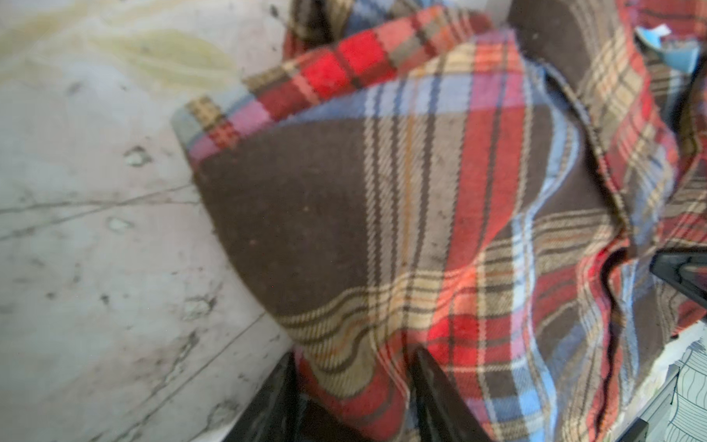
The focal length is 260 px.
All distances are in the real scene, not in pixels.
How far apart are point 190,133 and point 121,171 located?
18mm

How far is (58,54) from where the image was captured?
0.057 meters

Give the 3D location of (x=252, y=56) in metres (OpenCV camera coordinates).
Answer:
(-0.028, -0.043, 0.073)

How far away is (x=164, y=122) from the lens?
0.067m

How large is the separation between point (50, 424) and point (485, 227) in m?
0.124

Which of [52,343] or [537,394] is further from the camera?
[537,394]

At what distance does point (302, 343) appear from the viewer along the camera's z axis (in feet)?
0.247

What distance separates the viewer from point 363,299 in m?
0.075

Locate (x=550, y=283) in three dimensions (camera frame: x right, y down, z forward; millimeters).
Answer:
(86, 26, 113)

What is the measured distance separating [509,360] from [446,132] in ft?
0.309

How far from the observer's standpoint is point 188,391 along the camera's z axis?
0.266 feet

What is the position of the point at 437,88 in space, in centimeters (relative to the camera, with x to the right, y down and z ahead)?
(2.0, -3.0, 6.3)

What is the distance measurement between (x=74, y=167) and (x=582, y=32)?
142 millimetres

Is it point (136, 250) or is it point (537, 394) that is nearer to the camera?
point (136, 250)

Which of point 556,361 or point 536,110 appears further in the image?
point 556,361

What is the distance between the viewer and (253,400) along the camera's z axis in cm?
7.3

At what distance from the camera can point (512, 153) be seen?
2.79 inches

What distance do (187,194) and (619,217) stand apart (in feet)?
0.535

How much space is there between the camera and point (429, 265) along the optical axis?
7.8 cm

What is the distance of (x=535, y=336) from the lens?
4.57 inches

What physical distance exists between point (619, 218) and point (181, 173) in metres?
0.165
